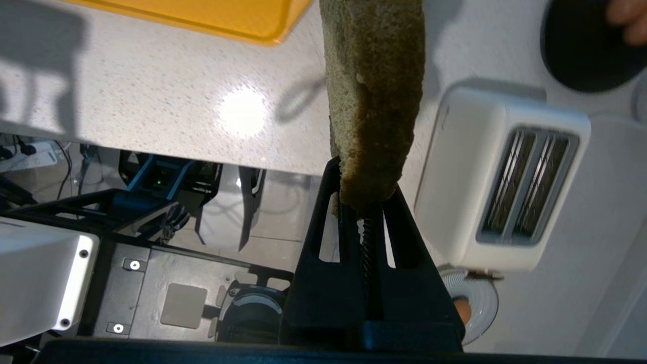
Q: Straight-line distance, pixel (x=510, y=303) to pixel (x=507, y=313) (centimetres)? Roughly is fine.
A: 2
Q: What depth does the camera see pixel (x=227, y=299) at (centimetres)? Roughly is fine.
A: 48
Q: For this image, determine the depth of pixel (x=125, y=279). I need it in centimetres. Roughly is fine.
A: 46
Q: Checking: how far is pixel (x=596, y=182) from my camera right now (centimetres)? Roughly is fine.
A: 55
